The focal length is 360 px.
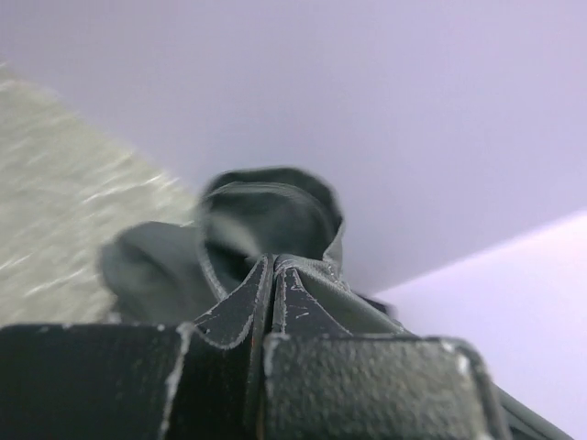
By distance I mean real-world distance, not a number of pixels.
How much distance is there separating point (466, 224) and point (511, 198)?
0.359ft

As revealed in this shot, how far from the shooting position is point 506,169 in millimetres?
709

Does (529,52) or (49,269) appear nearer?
(49,269)

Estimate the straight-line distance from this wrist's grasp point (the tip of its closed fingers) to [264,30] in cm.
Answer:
49.4

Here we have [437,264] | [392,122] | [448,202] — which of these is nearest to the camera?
[392,122]

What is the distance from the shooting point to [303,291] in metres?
0.105

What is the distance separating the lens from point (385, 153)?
69.6 cm

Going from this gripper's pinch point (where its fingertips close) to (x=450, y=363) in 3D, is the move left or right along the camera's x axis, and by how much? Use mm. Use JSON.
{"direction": "right", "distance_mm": 20}

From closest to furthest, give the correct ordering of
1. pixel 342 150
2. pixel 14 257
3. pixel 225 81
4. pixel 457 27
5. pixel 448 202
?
pixel 14 257 < pixel 457 27 < pixel 225 81 < pixel 342 150 < pixel 448 202

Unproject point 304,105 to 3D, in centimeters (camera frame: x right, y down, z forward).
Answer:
(2.2, -20.4, 62.8)

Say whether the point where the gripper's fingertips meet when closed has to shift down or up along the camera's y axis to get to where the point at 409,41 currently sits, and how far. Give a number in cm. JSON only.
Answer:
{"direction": "up", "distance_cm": 28.9}

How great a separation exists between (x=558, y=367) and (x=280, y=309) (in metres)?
0.862

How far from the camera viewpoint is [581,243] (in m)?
0.786

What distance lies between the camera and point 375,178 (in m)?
0.745

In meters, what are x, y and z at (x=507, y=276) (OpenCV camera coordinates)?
(0.523, 0.131, 0.863)

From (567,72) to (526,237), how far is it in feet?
1.435

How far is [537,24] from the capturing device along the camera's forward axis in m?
0.507

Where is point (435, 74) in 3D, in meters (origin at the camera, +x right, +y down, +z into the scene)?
(0.230, -0.237, 0.572)

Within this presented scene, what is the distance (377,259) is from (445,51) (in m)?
0.553

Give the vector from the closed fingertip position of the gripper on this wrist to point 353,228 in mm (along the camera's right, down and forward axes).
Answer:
(154, -2, 719)

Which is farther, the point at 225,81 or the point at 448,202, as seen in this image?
the point at 448,202

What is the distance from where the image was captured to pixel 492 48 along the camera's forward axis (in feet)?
1.756

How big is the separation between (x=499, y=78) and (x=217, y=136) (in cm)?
49.2

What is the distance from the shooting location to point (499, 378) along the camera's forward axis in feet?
2.527

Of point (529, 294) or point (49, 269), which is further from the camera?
point (529, 294)

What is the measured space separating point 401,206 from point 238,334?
778mm

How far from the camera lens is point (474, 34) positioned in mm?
522
